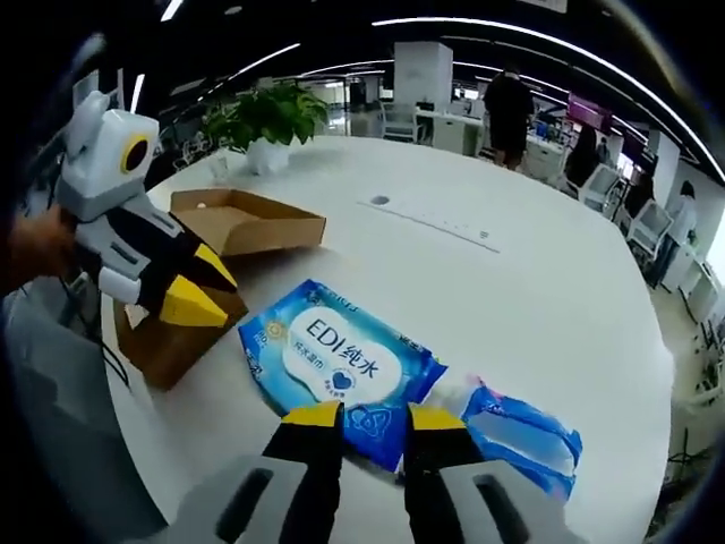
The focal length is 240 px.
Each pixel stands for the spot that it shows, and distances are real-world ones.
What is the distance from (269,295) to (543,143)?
325.6 centimetres

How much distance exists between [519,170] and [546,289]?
2.755 metres

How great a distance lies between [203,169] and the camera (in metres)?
0.909

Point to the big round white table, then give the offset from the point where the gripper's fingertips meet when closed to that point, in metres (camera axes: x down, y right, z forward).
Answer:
(544, 294), offset (-0.052, 0.238, 0.157)

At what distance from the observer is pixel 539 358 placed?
0.716 ft

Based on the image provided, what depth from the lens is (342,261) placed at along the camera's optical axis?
332 mm

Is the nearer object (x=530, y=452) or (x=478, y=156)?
(x=530, y=452)

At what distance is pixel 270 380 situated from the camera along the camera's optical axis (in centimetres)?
18.1

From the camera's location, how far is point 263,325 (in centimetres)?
20.6

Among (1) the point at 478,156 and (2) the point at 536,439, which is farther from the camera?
(1) the point at 478,156

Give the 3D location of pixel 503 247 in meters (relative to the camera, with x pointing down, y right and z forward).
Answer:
(-0.074, 0.221, 0.358)

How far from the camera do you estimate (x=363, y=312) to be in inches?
8.80

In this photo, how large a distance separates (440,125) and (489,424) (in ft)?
10.511

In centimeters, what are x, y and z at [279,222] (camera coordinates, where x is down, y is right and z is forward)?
(-7.9, -10.7, 25.1)

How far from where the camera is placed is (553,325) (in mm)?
247

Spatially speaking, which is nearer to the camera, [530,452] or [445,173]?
[530,452]

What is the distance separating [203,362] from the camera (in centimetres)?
21.9

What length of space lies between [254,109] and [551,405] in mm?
853
